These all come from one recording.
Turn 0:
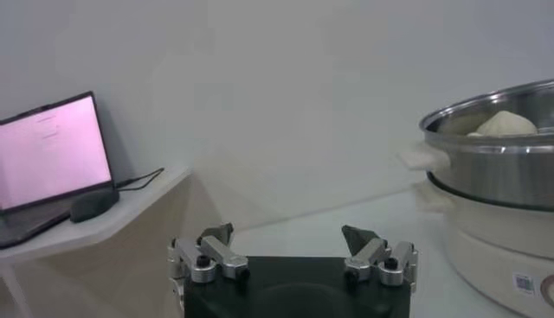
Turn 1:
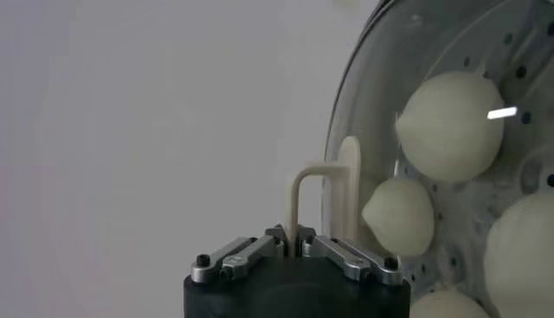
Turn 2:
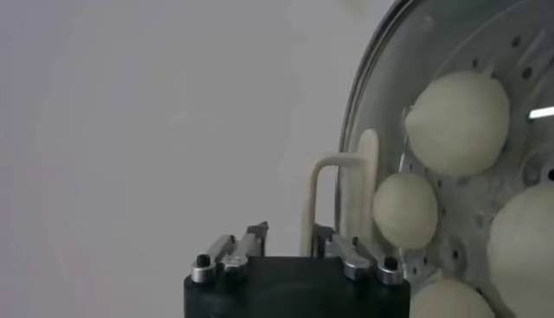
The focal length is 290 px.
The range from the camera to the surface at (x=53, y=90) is 49.8 centimeters.
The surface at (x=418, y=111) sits 23.5 centimeters from the camera.
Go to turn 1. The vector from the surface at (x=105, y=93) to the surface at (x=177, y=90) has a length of 12.3 centimeters.
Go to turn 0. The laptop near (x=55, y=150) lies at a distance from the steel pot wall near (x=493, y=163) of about 88.2 centimeters.
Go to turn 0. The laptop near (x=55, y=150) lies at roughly 70.5 centimeters from the camera.
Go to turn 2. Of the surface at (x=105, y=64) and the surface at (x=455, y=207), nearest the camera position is the surface at (x=455, y=207).
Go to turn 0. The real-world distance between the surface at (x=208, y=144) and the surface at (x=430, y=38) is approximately 56.1 centimeters.
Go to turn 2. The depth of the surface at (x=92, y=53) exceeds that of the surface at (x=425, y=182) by 22.8 centimeters.
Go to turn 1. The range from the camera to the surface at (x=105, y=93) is 48.6 centimeters.
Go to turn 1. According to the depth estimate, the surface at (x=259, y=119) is 49.8 centimeters from the camera.
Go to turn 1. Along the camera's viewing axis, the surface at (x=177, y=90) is 49.1 centimeters out.
